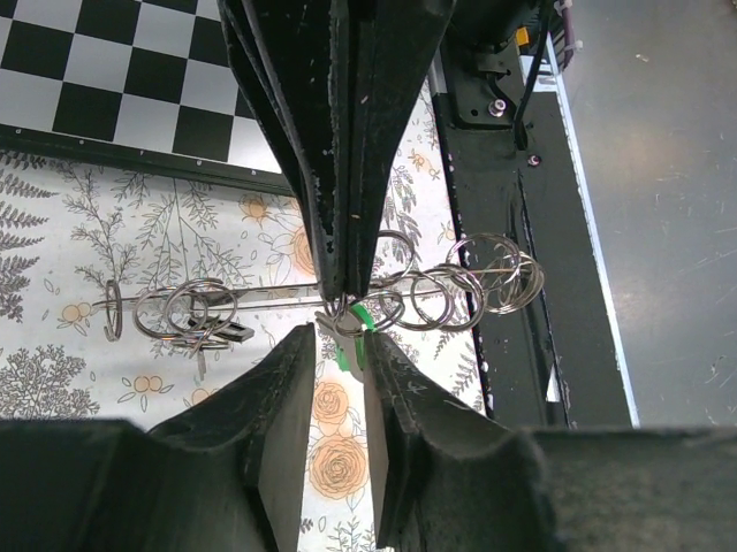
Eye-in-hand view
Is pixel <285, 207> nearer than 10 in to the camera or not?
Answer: no
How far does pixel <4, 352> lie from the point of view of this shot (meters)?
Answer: 0.276
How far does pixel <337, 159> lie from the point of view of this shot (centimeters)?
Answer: 10.9
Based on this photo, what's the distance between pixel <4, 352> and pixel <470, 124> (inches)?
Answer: 14.4
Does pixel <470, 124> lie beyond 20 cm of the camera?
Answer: yes
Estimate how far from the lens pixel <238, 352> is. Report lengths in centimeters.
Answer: 31.8
